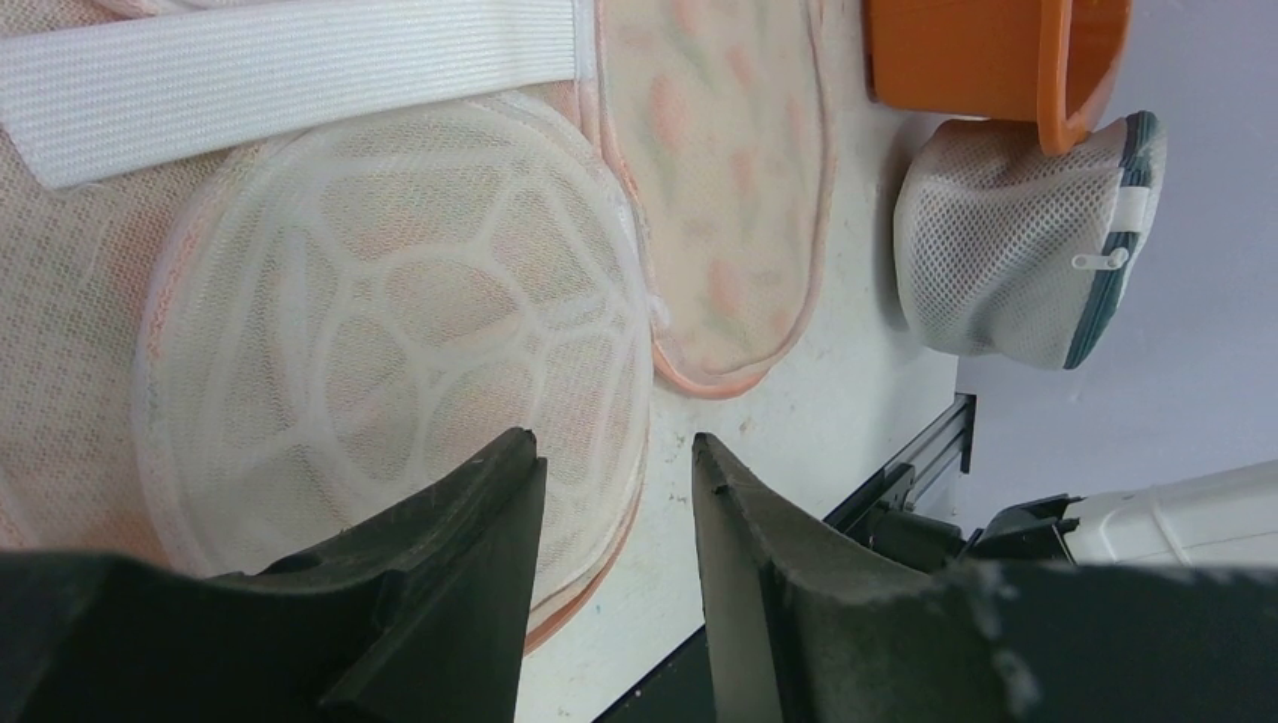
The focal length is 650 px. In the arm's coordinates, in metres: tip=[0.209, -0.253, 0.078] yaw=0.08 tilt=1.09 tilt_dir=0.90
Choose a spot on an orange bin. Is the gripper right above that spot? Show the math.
Orange bin: pixel (996, 59)
Spot straight below the gripper: (446, 404)
Offset right in the image ≈ 0.277 m
Offset up in the image ≈ 0.140 m
Image right, in the arm's axes = (cos(yaw), sin(yaw)) = (cos(0.08), sin(0.08)) = (0.997, 0.080)
Image up, in the arm's axes = (-sin(yaw), cos(yaw)) = (-0.080, 0.997)
Move = offset right · image right + offset up · image up = 0.277 · (0.997, 0.080) + 0.140 · (-0.080, 0.997) = (0.265, 0.162) m
Target = tip + move = (0.209, -0.253) + (0.265, 0.162) = (0.474, -0.091) m
Distance to move = √(0.265² + 0.162²) = 0.311 m
Lined up (within 0.02 m)? 0.311 ≥ 0.02, so no
